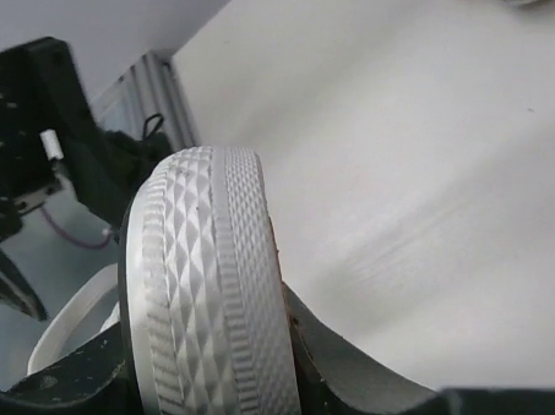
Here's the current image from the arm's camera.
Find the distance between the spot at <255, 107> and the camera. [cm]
62

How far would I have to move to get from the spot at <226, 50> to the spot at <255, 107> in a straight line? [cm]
14

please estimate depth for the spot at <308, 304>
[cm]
47

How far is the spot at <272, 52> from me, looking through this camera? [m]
0.65

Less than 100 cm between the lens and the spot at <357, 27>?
yes

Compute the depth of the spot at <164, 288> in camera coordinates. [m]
0.09

